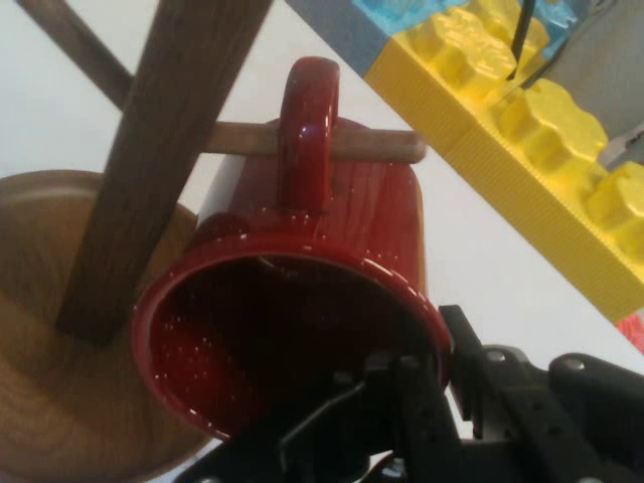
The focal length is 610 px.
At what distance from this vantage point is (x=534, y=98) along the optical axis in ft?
2.439

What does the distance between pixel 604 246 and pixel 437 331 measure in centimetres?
63.8

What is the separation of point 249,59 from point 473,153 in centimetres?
40.0

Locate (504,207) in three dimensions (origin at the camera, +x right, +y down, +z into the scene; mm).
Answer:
(228, -42, 766)

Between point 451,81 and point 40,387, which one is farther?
point 451,81

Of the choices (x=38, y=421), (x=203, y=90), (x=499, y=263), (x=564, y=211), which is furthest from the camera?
(x=564, y=211)

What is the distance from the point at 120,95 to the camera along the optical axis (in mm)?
170

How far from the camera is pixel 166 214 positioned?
0.647 feet

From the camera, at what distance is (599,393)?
13.7 centimetres

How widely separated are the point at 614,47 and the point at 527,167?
0.219 metres

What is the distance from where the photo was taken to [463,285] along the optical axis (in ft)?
1.359

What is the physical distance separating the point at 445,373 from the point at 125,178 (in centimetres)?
11.0

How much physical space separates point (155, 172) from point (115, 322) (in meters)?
0.095

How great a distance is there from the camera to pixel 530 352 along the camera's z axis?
0.408m

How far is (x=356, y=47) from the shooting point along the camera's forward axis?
2.594 feet

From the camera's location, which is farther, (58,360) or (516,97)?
(516,97)

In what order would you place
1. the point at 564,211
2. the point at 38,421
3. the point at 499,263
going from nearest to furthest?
the point at 38,421 → the point at 499,263 → the point at 564,211

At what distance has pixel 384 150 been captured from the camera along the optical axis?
16.9 centimetres

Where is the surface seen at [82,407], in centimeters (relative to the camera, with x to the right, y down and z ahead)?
(-9.6, 6.6, 24.6)

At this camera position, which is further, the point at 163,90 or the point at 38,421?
the point at 38,421

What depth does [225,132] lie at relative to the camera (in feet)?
0.580

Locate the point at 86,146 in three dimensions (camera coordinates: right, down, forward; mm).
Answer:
(-128, -51, 332)

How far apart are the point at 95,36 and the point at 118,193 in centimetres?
4.9
